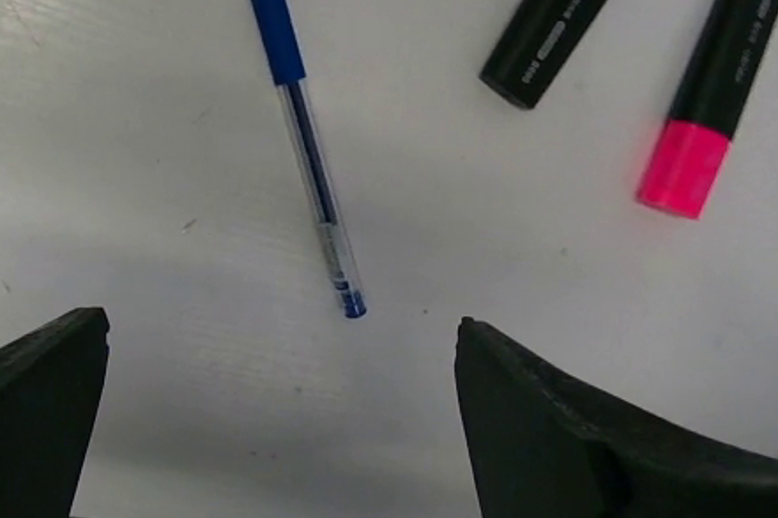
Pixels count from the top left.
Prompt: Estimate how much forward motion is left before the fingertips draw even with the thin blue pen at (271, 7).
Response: Roughly 0.11 m.

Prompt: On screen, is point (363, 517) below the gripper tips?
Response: Yes.

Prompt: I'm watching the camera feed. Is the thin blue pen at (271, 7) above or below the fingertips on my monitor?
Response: Above.

